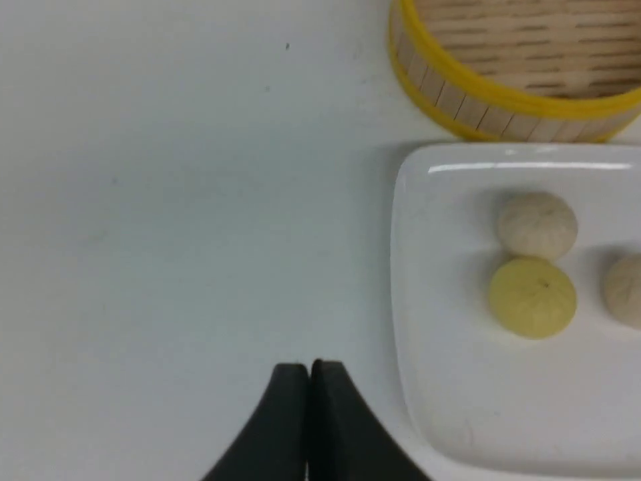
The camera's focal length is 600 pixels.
does the plate near (427, 400) sit closer to the lens than point (139, 49) does
yes
Estimate the extra distance from the camera to point (529, 90) compared with point (465, 395). Measure in m.
0.070
What distance separates point (27, 95) from the camera in m?
0.485
Estimate the distance that separates point (465, 395) and point (604, 186). Measure in m.
0.195
Estimate, in the real 3D scene, the distance from the plate near (427, 400) to point (27, 95). Measure in m.
0.392
